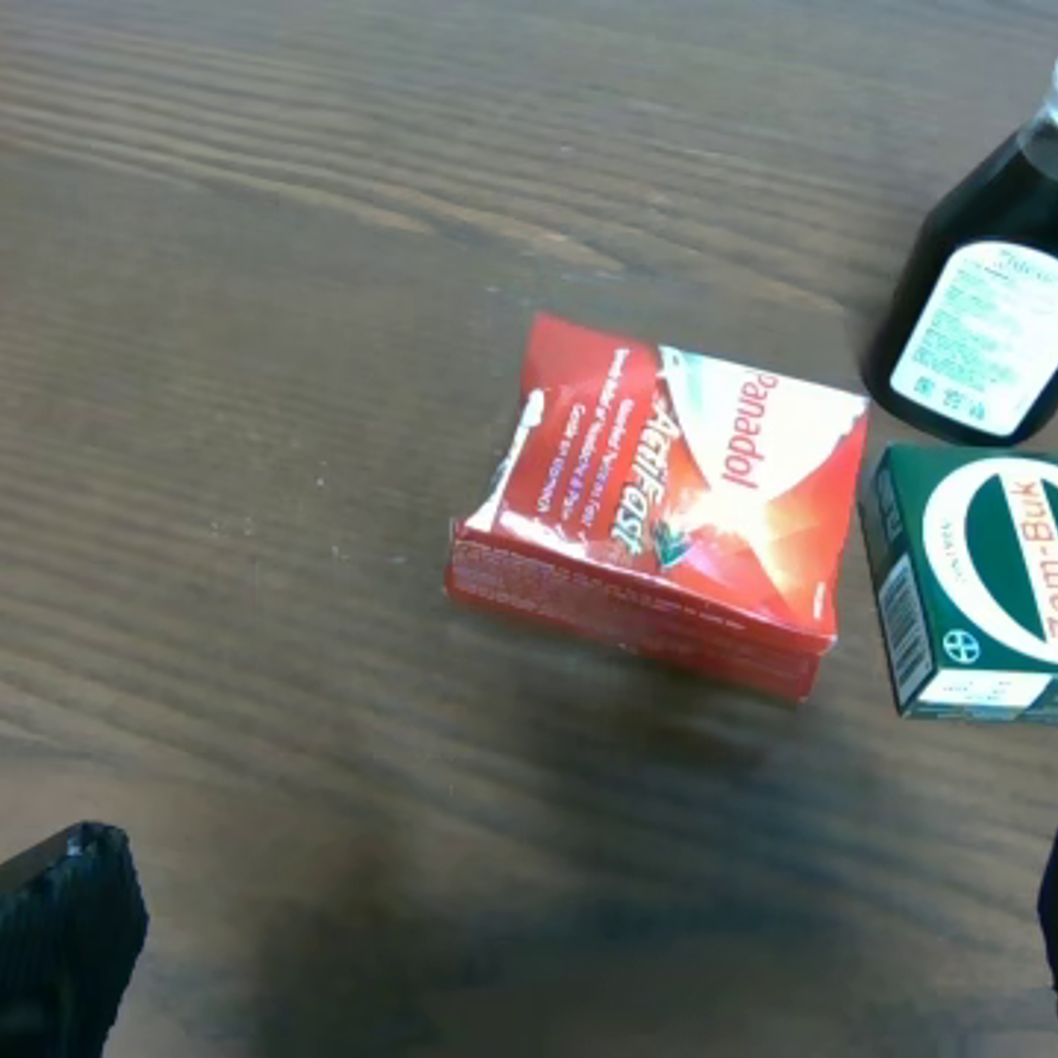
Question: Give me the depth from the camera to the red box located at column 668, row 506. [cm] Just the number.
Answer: 20.9

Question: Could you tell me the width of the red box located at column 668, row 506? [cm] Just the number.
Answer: 7.7

